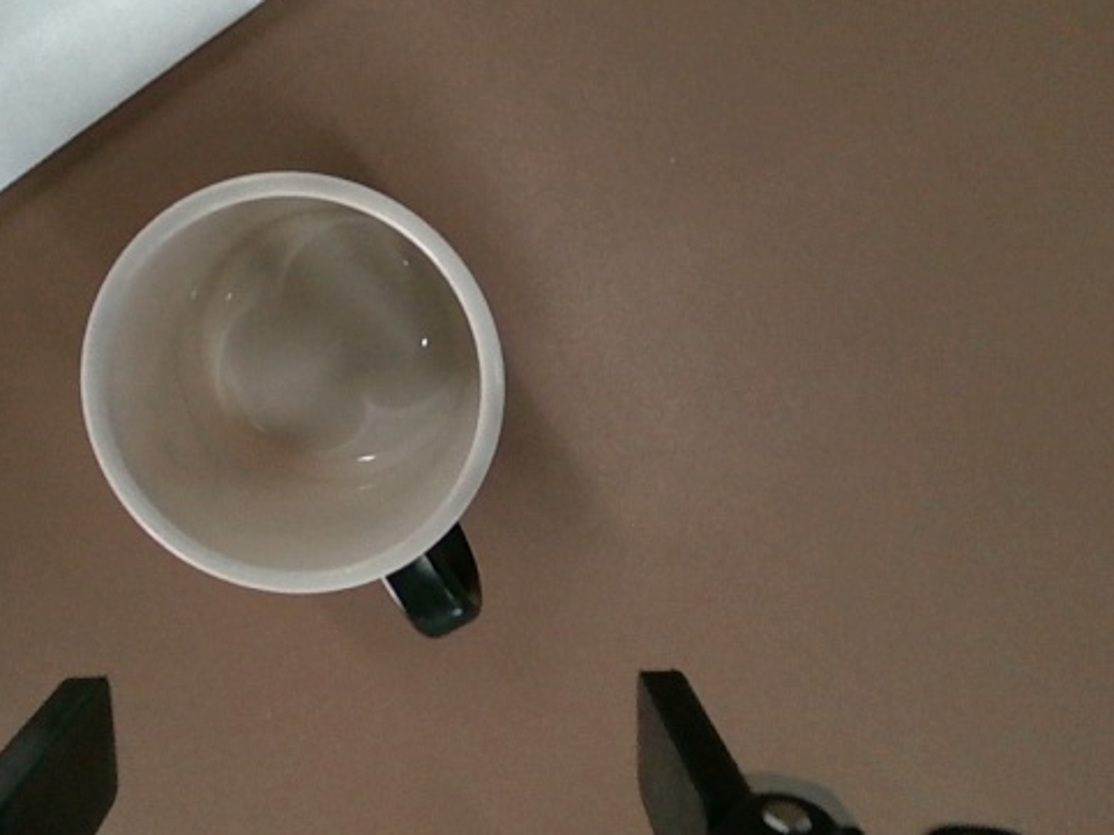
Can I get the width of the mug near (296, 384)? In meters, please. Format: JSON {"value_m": 0.097}
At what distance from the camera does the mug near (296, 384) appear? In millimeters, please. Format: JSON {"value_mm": 284}
